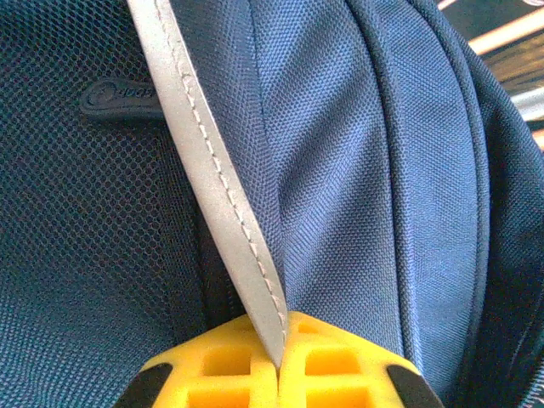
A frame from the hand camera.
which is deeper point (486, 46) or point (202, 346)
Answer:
point (486, 46)
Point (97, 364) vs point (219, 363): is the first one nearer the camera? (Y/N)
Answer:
N
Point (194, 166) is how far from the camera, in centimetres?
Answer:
about 6.6cm
